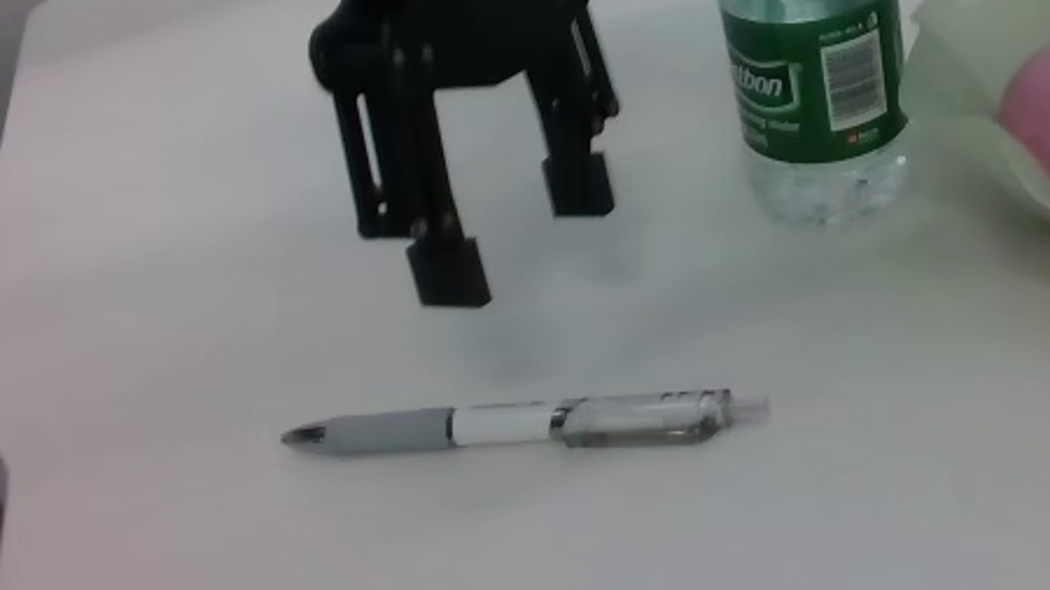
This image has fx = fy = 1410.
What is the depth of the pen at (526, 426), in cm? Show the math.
Actual span ≈ 14.9 cm
Opposite edges: (283, 441), (767, 413)
Span in pixels = √((767 − 283)² + (441 − 413)²) = 485 px
Distance = focal length × actual span / span in pixels = 1410 × 14.9 / 485 = 43.3 cm
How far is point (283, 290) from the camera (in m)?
0.513
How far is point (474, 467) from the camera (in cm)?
41.7
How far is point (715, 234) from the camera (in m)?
0.498
